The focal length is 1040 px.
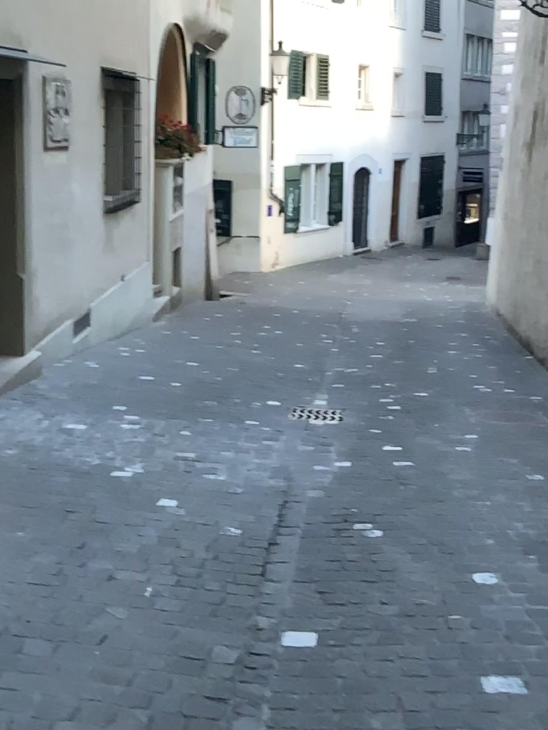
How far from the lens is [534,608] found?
3.43 metres

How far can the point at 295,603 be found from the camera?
11.5 feet

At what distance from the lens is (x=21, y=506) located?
4354 millimetres

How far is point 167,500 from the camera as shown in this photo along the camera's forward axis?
15.1 ft

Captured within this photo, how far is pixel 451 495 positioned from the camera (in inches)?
186

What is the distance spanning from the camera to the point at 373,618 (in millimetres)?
3372

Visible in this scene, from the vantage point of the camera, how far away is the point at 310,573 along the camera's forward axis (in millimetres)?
3771

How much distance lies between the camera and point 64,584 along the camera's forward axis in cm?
355
